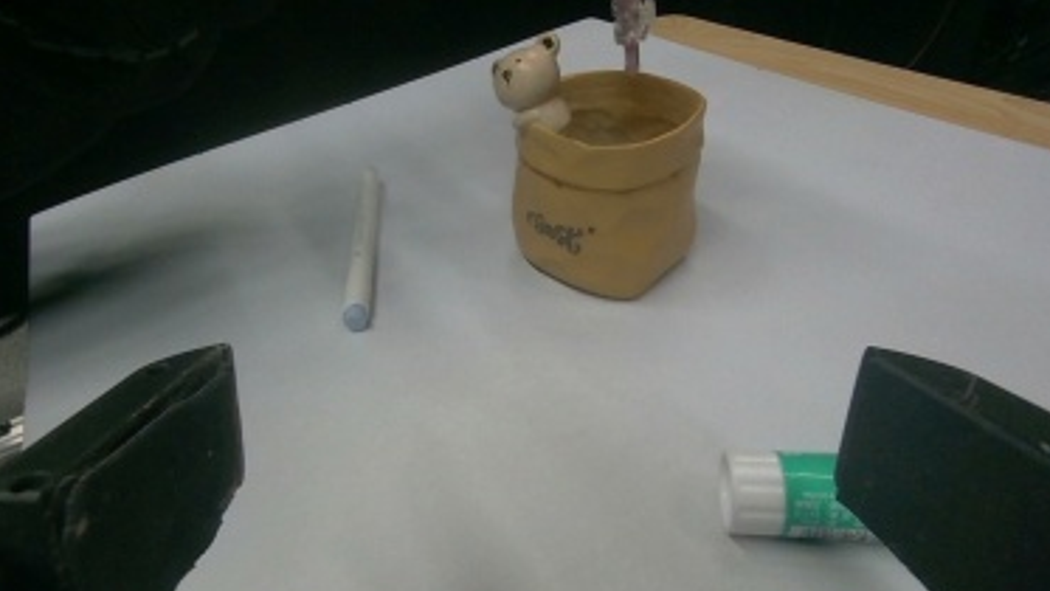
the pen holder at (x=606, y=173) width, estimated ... 0.075 m
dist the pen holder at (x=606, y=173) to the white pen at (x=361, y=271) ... 0.135 m
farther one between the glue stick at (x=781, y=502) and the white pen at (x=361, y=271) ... the white pen
